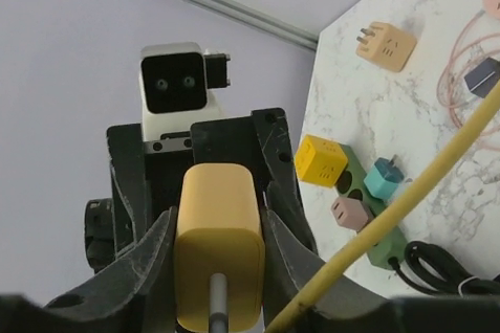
Should a planner that only sees the right half of the picture be able to grasp the green power strip?
yes
Which direction word would guide someone correctly about where the green power strip is relative to the mustard-yellow plastic wall charger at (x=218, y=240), left or right?
right
If the mustard-yellow plastic wall charger tows the yellow plug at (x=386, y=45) behind it, which way is the pair heading in the image, left or right?
left
Imagine arms parked at each side of the frame. Which arm, right or left, would need to stretch more to reach the yellow plug?
left
To drag a selection box from the center of the mustard-yellow plastic wall charger to the center of the yellow plug in top-origin pixel coordinates, would the y displacement be negative or positive?
negative
